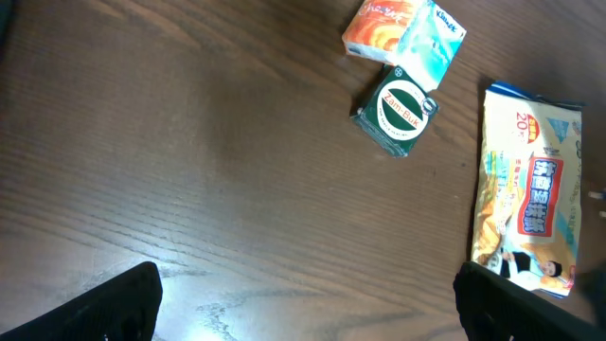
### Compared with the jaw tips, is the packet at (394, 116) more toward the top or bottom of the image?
top

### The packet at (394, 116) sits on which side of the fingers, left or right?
right

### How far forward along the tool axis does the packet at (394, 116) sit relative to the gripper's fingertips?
approximately 20.7 cm

